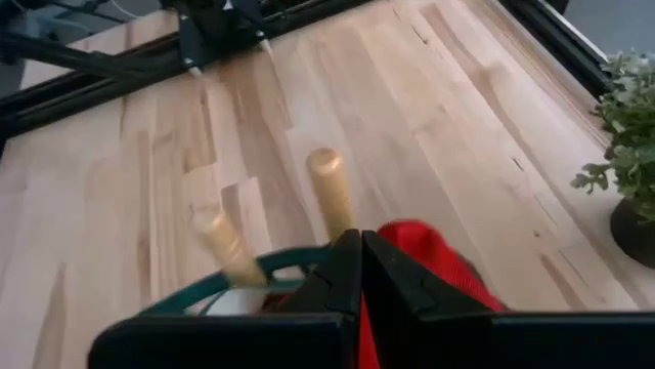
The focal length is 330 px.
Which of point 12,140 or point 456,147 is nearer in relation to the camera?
point 456,147

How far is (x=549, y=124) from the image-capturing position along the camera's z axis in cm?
33.7

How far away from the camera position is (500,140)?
339 mm

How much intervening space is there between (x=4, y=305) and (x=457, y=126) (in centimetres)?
53.2

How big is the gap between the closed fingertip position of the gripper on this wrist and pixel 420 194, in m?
0.233

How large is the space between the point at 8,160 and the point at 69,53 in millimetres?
188

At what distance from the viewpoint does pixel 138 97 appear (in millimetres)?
482

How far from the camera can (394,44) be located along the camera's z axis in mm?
433

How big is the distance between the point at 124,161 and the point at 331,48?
31.2cm

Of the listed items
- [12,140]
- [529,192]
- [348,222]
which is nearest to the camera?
[348,222]

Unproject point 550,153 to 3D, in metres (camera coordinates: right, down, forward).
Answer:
(0.213, -0.030, 0.323)

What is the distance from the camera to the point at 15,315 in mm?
353

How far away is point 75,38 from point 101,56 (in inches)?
7.96

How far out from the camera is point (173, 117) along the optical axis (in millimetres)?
448

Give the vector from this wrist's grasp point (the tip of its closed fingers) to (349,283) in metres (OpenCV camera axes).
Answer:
(-0.007, 0.002, -0.041)

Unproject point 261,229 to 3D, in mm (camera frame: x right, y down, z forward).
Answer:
(-74, 47, 346)

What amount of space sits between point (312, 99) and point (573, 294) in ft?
1.080

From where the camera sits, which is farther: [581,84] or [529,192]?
[581,84]

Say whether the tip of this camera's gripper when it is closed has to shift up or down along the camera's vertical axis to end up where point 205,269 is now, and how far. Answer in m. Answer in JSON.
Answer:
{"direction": "down", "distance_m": 0.068}

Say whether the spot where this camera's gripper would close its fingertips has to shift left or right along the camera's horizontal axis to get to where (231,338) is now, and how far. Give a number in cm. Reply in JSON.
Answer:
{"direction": "left", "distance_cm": 2.1}

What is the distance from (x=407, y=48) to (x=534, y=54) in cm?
14.7

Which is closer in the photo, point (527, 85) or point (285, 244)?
point (285, 244)

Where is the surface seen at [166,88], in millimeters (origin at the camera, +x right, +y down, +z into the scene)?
(-242, -139, 479)

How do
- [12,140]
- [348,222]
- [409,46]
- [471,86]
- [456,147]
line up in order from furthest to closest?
1. [12,140]
2. [409,46]
3. [471,86]
4. [456,147]
5. [348,222]

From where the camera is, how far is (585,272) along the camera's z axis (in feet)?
0.881

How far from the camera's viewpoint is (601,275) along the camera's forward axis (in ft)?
0.871

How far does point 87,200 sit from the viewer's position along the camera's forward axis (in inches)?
16.13
